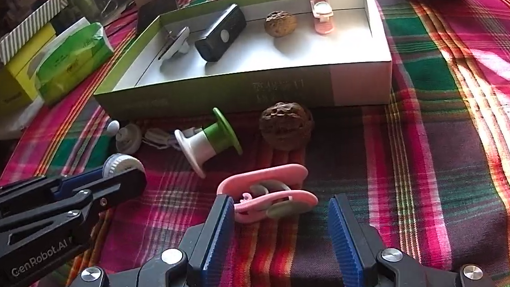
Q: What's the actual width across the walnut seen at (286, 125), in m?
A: approximately 0.031m
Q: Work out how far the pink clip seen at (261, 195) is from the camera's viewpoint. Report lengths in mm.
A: approximately 141mm
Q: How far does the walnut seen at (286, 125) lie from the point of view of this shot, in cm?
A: approximately 15.4cm
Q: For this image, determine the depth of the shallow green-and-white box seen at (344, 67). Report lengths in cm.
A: approximately 15.8cm
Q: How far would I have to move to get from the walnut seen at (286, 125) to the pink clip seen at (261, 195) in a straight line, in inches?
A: approximately 1.6in
